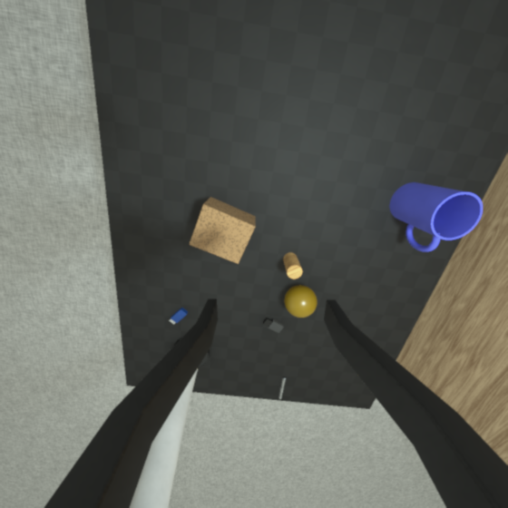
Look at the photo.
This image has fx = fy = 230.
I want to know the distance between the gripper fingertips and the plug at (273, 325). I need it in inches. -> ~16.5 inches
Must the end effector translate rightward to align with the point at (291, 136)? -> Yes
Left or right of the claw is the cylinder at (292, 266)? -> Right
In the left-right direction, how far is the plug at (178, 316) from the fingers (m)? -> Left: 0.185 metres
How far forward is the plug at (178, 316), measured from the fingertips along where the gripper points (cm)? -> ~32.0 centimetres
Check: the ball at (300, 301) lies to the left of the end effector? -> No
